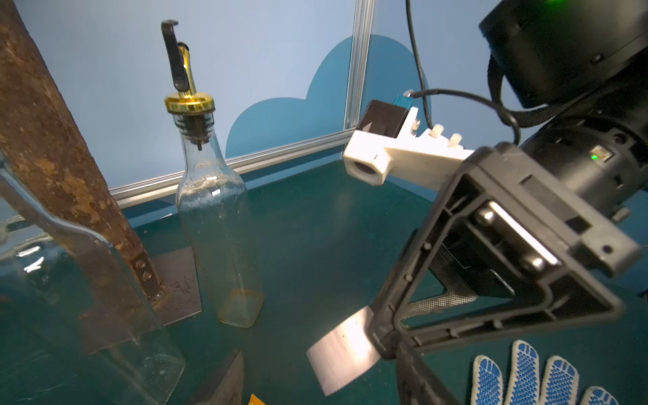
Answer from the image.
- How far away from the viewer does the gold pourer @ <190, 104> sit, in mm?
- Maybe 167 millimeters.
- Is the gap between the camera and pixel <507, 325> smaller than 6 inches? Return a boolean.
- true
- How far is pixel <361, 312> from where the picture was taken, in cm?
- I'd say 10.9 centimeters.
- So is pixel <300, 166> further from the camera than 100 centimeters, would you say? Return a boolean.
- false
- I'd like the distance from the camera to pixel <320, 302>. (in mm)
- 339 millimeters or so.
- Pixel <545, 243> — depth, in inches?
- I'd say 3.0 inches.
